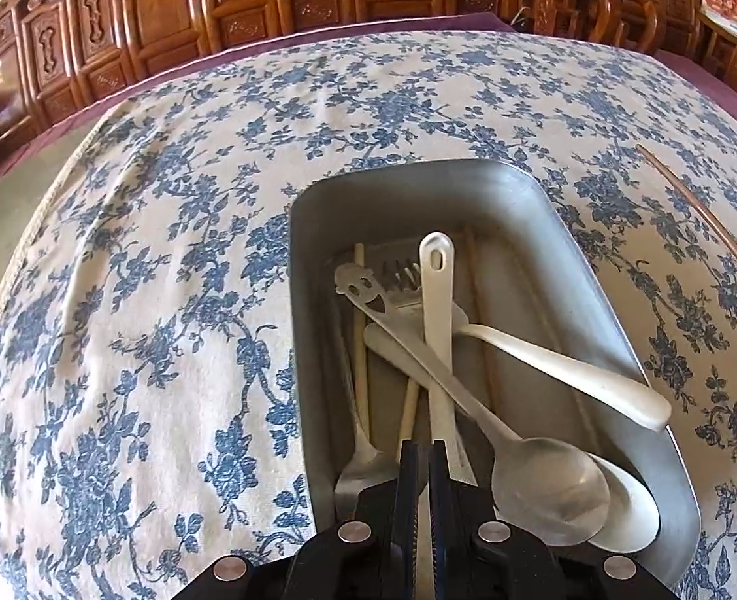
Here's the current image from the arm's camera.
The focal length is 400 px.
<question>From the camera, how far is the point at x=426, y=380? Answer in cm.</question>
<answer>approximately 16.9 cm</answer>
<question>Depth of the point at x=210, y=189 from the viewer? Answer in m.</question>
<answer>approximately 0.300 m</answer>
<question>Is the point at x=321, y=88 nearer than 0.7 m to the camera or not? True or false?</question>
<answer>true</answer>
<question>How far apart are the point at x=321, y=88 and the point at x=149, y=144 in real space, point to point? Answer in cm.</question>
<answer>approximately 19.8 cm</answer>
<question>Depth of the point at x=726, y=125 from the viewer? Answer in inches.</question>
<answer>approximately 14.7 in</answer>
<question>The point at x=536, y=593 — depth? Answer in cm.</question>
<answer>approximately 5.0 cm</answer>
